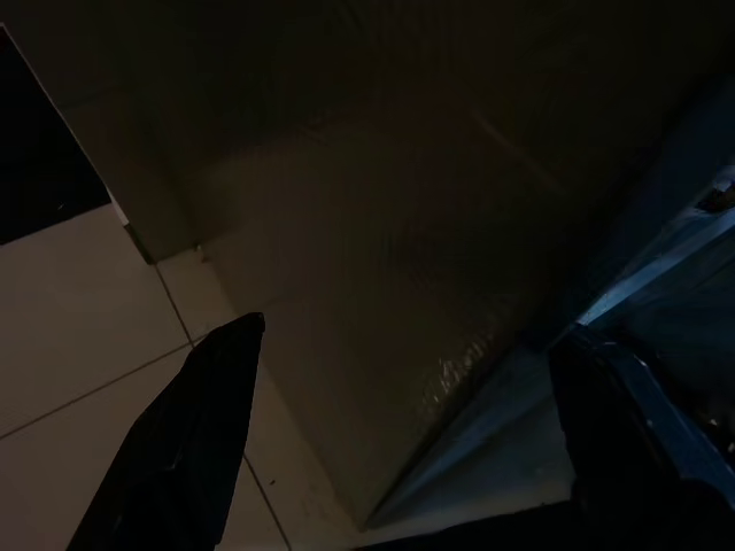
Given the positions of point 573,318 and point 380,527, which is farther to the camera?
point 380,527

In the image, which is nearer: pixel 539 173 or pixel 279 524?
pixel 539 173

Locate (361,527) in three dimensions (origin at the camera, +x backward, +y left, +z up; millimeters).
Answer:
(-566, 15, -318)

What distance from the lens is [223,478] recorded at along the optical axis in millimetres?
82

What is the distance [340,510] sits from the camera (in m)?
0.592

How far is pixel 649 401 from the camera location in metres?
0.073

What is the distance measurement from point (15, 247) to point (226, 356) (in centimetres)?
97.9

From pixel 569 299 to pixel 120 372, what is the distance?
2.586ft

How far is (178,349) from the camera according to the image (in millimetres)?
751

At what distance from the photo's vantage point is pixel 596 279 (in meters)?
0.080

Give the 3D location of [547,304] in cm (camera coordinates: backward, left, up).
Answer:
(-8.6, -3.2, -0.6)

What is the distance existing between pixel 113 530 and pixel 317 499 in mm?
604

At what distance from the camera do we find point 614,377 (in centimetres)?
7.8

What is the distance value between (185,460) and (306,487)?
0.606 m

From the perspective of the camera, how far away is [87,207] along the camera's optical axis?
2.952ft

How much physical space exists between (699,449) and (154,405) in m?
0.085

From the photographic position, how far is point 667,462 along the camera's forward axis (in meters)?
0.065

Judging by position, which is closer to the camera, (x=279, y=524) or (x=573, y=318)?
(x=573, y=318)

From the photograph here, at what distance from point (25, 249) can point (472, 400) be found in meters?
0.976

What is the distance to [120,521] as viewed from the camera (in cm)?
6.1

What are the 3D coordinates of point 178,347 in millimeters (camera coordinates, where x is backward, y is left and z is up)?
(-753, 319, -125)
